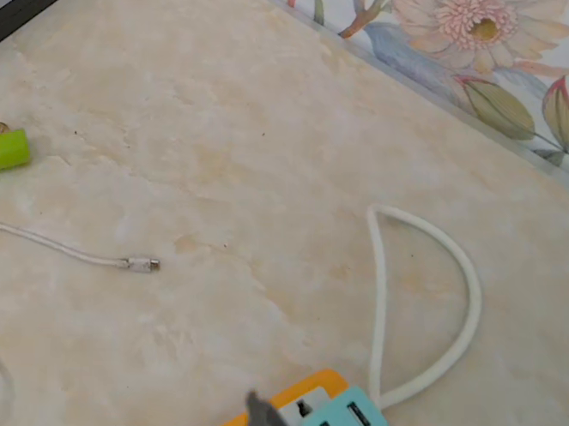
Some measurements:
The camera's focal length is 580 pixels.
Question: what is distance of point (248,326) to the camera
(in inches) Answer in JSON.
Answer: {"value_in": 17}

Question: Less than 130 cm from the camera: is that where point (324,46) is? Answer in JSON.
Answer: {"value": true}

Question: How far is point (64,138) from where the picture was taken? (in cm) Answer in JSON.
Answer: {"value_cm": 50}

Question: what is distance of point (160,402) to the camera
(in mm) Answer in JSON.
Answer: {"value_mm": 396}

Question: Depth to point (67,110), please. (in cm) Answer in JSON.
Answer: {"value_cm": 52}

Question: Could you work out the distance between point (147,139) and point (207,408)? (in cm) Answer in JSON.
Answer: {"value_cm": 22}

